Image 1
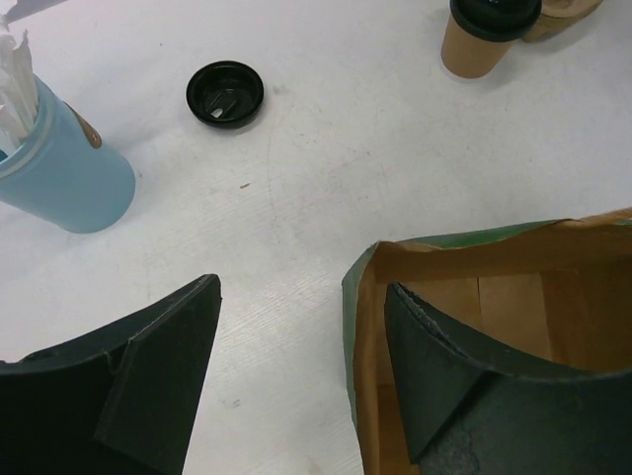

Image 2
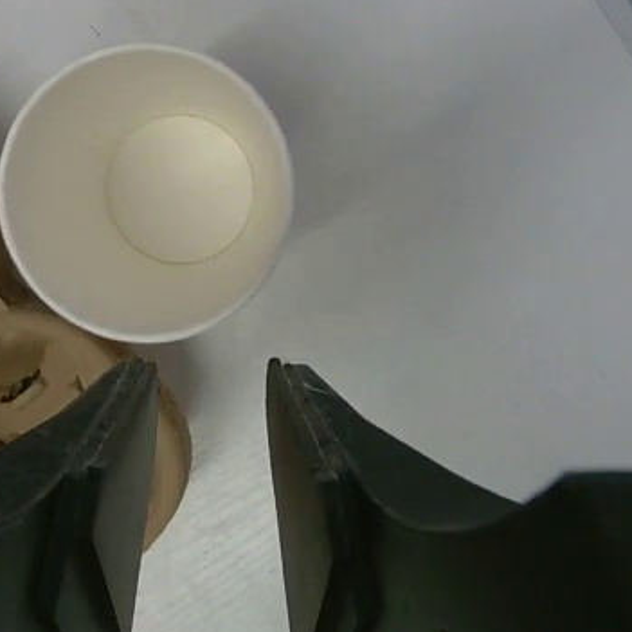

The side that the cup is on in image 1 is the left.
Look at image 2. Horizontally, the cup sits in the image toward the left.
